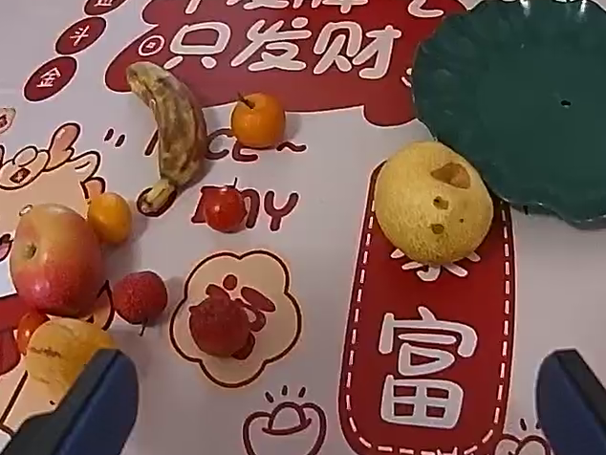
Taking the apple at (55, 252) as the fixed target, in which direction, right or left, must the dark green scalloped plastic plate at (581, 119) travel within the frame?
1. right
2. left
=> 2
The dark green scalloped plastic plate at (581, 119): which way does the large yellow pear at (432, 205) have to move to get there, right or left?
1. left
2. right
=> 2
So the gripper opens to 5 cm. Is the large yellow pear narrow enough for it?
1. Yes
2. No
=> 2
